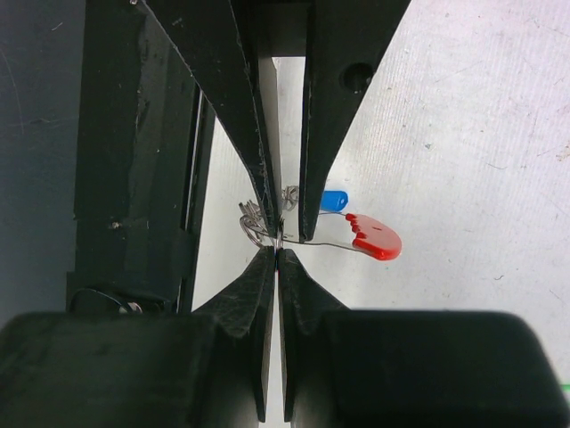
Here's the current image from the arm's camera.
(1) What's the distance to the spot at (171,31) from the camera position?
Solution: Its depth is about 8.5 cm.
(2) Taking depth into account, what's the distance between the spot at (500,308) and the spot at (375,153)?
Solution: It comes to 20.7 cm.
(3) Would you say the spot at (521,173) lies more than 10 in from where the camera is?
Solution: yes
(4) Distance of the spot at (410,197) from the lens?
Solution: I'd say 35.9 cm.
